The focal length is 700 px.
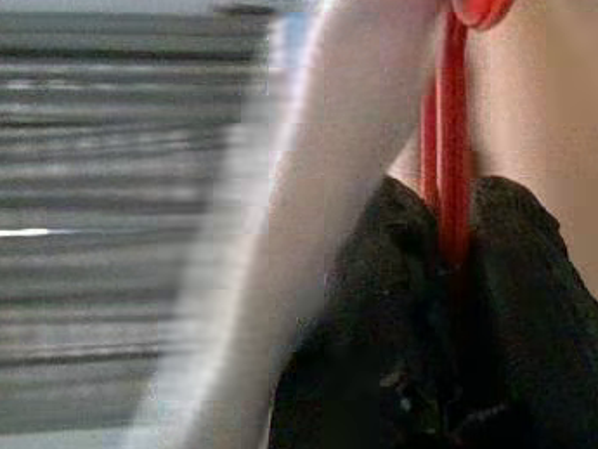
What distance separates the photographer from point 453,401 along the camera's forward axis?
6.4cm

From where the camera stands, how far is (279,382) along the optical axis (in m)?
0.068

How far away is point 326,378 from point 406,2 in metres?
0.038

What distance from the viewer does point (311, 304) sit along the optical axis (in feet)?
0.225

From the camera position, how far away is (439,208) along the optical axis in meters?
0.076

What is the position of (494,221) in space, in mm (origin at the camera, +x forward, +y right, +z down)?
(76, 22, 0)

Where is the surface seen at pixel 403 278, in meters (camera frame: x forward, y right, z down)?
(0.068, 0.010, 0.005)

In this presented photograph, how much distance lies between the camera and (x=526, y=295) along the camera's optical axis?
6.9 cm

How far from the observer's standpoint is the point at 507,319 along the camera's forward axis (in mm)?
67

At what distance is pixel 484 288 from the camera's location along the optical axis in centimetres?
7.1

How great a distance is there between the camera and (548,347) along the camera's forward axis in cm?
6.4

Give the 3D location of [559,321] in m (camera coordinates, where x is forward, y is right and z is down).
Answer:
(0.066, 0.025, 0.009)

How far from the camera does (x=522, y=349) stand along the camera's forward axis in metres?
0.065
